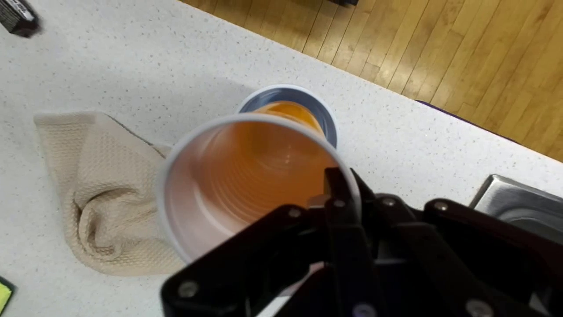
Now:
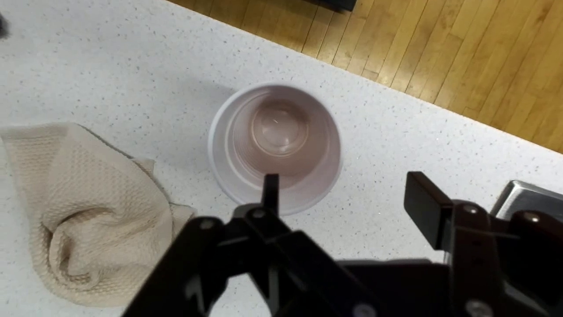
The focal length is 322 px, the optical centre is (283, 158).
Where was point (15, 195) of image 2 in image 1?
[45, 175]
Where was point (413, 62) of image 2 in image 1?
[414, 57]
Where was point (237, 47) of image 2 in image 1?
[249, 48]
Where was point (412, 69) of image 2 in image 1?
[413, 64]
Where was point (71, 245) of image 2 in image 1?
[97, 221]
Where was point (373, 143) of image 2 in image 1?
[368, 137]
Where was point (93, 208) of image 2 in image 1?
[118, 189]
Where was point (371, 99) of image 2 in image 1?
[368, 98]
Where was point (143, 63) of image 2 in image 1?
[164, 60]
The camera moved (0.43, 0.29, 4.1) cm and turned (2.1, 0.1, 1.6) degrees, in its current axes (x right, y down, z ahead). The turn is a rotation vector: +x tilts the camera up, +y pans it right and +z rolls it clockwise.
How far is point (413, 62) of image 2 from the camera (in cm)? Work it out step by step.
Match in image 1: (414, 57)
Lens distortion: small
Without the rotation = (414, 57) rotated by (-2.1, -0.1, -1.6) degrees = (409, 66)
Disparity in x = 409 − 413 = -4 px, too small to triangulate
Estimated depth ≈ 109.6 cm
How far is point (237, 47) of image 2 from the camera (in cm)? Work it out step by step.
Match in image 1: (249, 48)
Lens distortion: small
Without the rotation = (249, 48) rotated by (-2.1, -0.1, -1.6) degrees = (246, 62)
Disparity in y = 62 − 47 = 15 px
Pixels from centre = 62 − 158 = -96 px
Depth = (focal length × move down − pixels from centre × move ahead) ÷ disparity = (322 × 0.29 − (-96) × 4.1) ÷ 15 = (93.38 − (-393.6)) ÷ 15 = 486.98 ÷ 15 = 32.5 cm
